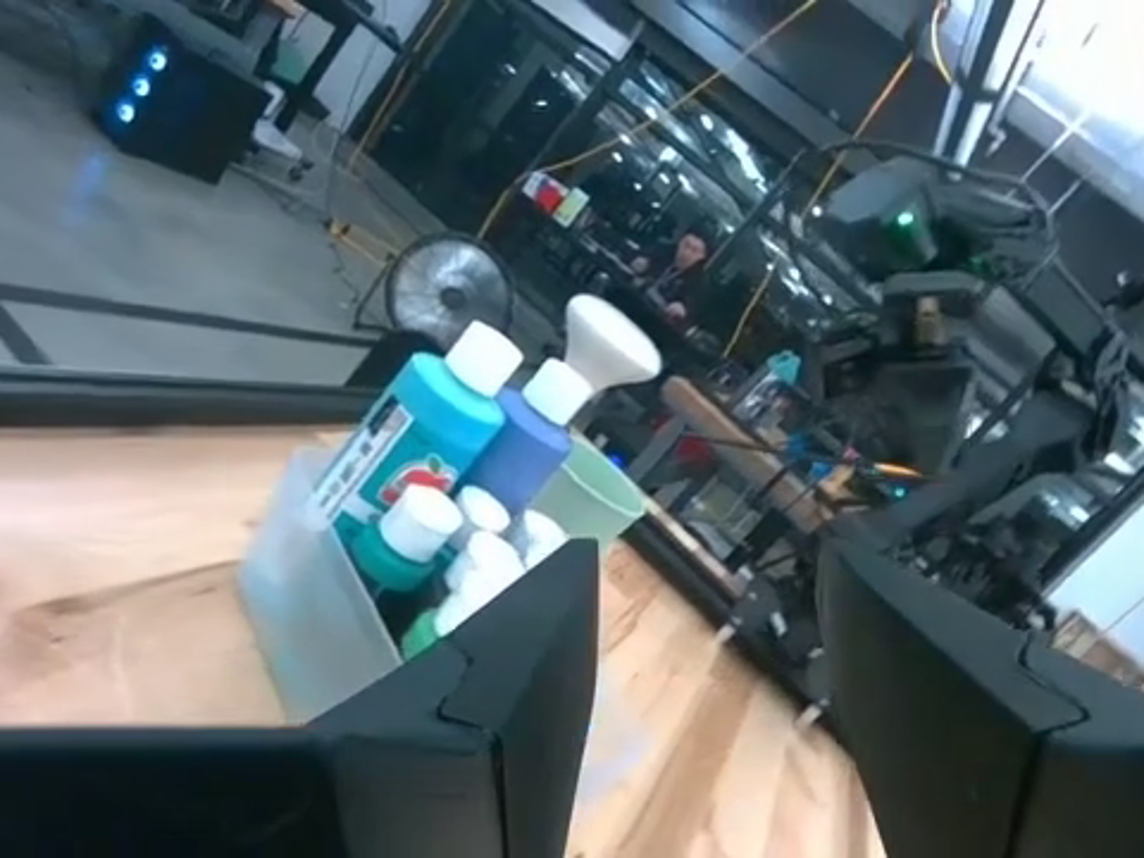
The camera is separated from the bottle at <432, 425> by 32.4 cm.
The photo places the cap at <485, 358> at a depth of 33.3 cm.
The width of the cap at <485, 358> is 2.7 cm.
